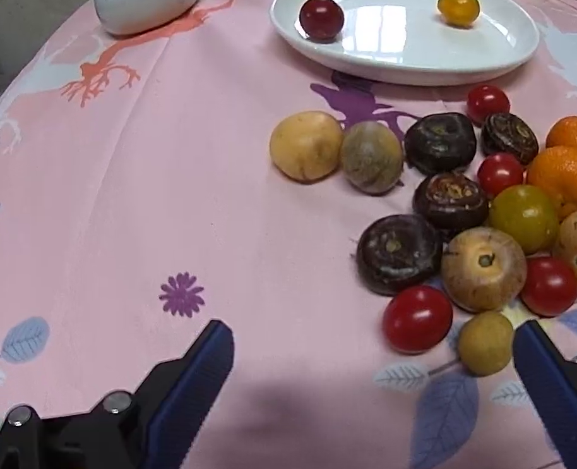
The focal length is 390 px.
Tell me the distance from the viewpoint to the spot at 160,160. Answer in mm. Its depth is about 259 mm.
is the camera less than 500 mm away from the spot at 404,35 yes
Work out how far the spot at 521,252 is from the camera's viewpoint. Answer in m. Depth: 0.155 m.
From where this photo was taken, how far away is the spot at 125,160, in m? About 0.264 m from the camera.
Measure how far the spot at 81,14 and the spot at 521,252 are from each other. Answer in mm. 645 mm
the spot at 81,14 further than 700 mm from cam no
